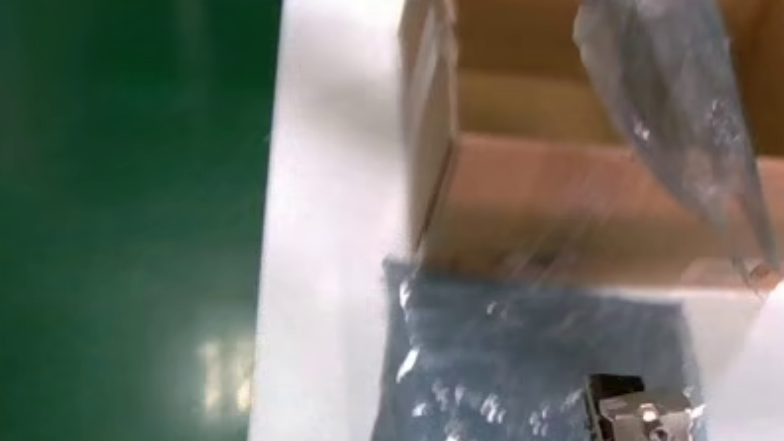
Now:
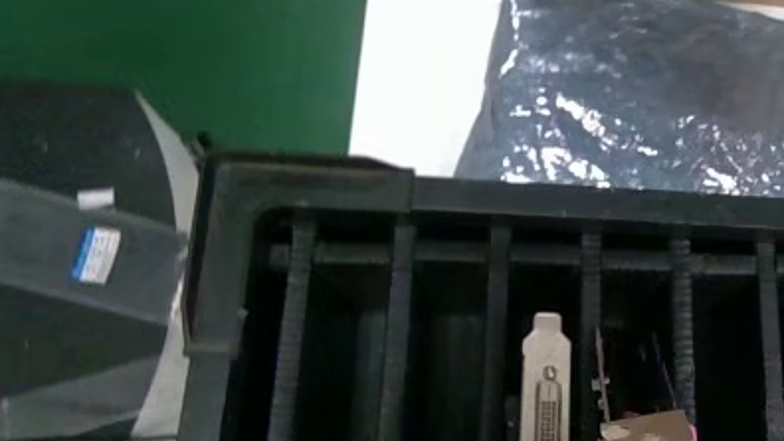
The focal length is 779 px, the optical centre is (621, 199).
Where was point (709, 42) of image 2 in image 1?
[580, 326]
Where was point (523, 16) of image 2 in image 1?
[416, 321]
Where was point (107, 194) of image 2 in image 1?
out of view
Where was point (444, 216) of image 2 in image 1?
out of view
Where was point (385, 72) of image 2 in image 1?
[279, 385]
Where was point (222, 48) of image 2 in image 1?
[9, 376]
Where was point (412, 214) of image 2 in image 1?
out of view
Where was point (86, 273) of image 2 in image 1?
out of view
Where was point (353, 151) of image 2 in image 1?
out of view
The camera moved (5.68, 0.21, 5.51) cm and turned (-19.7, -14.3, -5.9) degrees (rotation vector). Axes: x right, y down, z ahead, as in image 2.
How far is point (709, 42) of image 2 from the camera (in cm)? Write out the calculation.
Same point in image 1: (580, 326)
Lens distortion: small
Without the rotation = (580, 326) rotated by (19.7, 14.3, 5.9) degrees = (779, 60)
Disparity in x = 779 − 709 = 70 px
Pixels from centre = 779 − 621 = 158 px
Depth = (focal length × move right − pixels from centre × move ahead) ÷ disparity = (779 × 5.68 − 158 × 5.51) ÷ 70 = (4424.72 − 870.58) ÷ 70 = 3554.14 ÷ 70 = 50.8 cm
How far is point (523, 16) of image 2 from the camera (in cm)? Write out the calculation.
Same point in image 1: (416, 321)
Lens distortion: small
Without the rotation = (416, 321) rotated by (19.7, 14.3, 5.9) degrees = (618, 39)
Disparity in x = 618 − 523 = 95 px
Pixels from centre = 618 − 621 = -3 px
Depth = (focal length × move right − pixels from centre × move ahead) ÷ disparity = (779 × 5.68 − (-3) × 5.51) ÷ 95 = (4424.72 − (-16.53)) ÷ 95 = 4441.25 ÷ 95 = 46.8 cm
